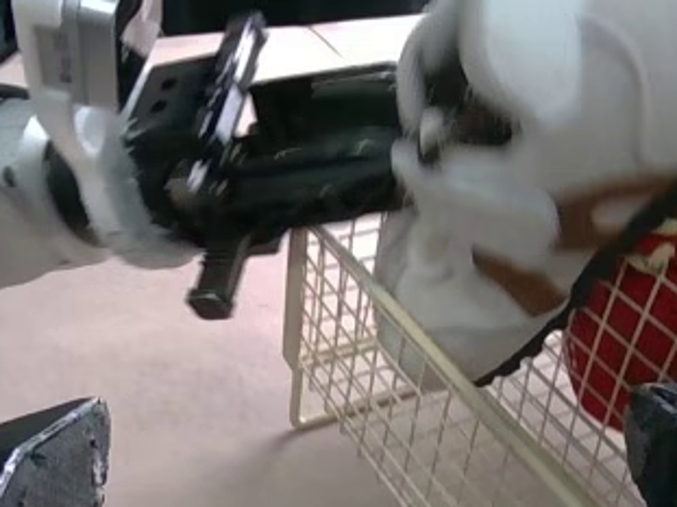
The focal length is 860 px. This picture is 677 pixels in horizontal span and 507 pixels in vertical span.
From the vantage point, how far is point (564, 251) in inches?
8.21

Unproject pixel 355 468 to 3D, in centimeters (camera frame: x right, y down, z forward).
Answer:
(0.7, 8.6, 33.3)

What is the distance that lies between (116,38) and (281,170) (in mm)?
61

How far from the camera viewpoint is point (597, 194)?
0.191 metres

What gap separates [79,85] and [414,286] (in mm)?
106

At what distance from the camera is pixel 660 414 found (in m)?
0.097

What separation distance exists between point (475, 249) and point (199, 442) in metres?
0.169

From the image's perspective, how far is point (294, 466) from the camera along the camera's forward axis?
0.332 meters

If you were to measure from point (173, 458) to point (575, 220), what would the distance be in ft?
0.651

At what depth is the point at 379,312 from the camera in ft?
0.866

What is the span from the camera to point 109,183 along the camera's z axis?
0.245 m

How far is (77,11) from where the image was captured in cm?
20.1

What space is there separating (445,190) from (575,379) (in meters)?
0.120

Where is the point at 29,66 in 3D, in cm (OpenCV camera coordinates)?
(-7.9, -4.7, 21.8)

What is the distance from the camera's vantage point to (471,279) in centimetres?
23.3

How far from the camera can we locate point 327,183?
24.7 centimetres

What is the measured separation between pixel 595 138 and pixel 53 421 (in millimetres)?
131

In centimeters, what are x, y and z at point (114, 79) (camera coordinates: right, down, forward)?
(-5.7, -4.4, 22.0)
